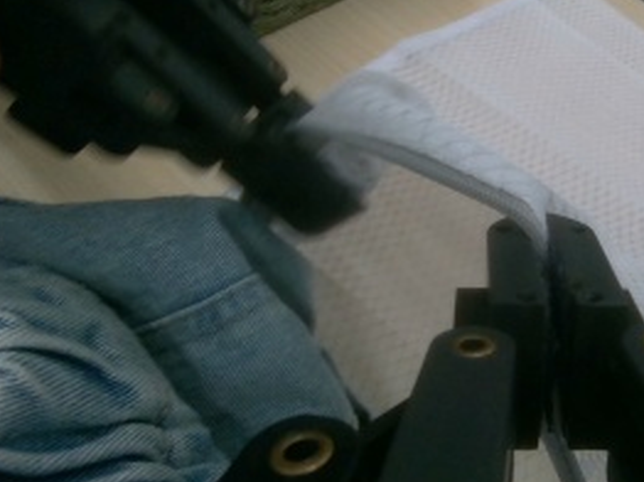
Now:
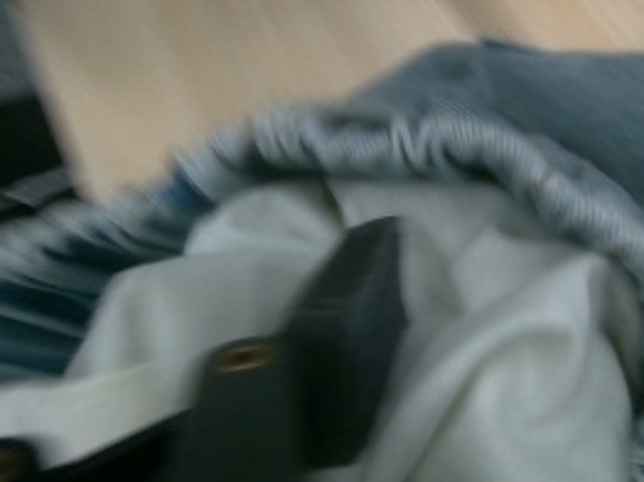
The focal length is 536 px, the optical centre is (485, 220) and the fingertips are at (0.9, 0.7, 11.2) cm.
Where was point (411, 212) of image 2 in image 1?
out of view
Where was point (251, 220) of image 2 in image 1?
out of view
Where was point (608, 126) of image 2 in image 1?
[74, 253]
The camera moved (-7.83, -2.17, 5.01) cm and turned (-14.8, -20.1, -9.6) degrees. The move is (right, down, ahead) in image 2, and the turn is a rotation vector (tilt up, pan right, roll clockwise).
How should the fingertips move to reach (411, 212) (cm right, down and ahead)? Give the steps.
Same point in image 1: out of view, so can't triangulate
Depth ≈ 11.5 cm
Right of the camera = (x − centre x) × depth / focal length = (411 − 485) × 11.5 / 536 = -1.6 cm
Down from the camera = (y − centre y) × depth / focal length = (212 − 220) × 11.5 / 536 = -0.2 cm
Offset = (right, down, depth) − fingertips = (-1.6, -0.2, 11.5) − (0.9, 0.7, 11.2) = (-2.5, -0.9, 0.3) cm
Between the fingers? maybe
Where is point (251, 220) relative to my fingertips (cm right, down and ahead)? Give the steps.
Same point in image 1: out of view, so can't triangulate
Depth ≈ 11.2 cm
Right of the camera = (x − centre x) × depth / focal length = (251 − 485) × 11.2 / 536 = -4.9 cm
Down from the camera = (y − centre y) × depth / focal length = (220 − 220) × 11.2 / 536 = 0.0 cm
Offset = (right, down, depth) − fingertips = (-4.9, 0.0, 11.2) − (0.9, 0.7, 11.2) = (-5.8, -0.7, 0.0) cm
Between the fingers? no
